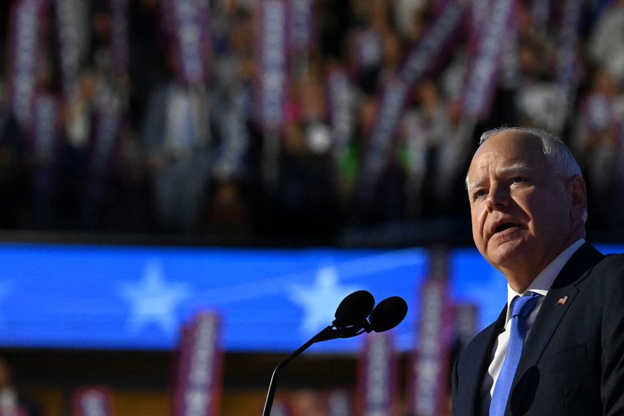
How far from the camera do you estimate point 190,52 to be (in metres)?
16.0

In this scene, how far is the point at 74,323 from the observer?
14786 millimetres

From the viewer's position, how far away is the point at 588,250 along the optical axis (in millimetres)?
4097

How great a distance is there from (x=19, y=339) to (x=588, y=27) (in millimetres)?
3777

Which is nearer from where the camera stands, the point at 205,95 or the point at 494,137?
the point at 494,137

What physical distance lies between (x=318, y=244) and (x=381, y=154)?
644mm

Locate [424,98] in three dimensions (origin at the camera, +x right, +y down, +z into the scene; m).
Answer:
(0.57, -0.56, 15.40)

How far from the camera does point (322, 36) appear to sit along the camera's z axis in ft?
54.6

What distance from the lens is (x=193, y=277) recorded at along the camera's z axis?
48.5 feet

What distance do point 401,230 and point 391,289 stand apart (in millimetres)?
306

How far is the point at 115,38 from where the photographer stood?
53.8 ft

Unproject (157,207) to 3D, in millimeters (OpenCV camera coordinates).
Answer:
(-776, -2, 15044)

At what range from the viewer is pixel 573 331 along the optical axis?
3.79 meters

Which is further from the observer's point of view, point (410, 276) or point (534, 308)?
point (410, 276)

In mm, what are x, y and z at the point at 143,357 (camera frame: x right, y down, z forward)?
(-827, 735, 14728)

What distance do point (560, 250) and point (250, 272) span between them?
420 inches

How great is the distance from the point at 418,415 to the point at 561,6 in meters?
3.53

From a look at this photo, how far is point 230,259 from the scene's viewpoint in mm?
14782

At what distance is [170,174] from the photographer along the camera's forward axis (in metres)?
15.1

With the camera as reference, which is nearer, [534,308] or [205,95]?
[534,308]

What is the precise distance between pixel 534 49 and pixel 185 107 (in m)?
1.84
